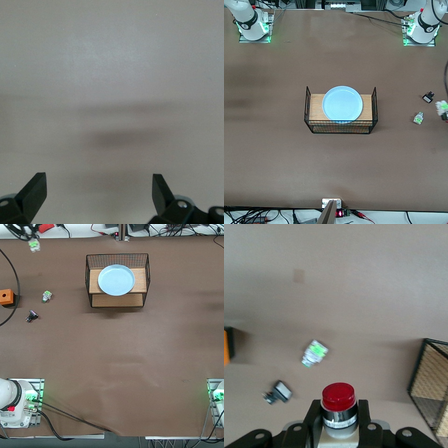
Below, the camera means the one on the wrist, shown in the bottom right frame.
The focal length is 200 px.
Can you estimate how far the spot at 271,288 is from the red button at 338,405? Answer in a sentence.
The distance is about 39.0 cm.
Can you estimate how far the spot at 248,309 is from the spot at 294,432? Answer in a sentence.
The distance is about 42.0 cm.
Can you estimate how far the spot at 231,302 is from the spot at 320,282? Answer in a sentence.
The distance is about 20.4 cm.
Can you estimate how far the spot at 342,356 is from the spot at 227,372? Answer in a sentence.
The distance is about 28.7 cm.
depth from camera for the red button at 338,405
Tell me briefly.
Depth: 13.7 cm.
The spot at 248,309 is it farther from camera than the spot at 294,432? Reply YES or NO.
YES
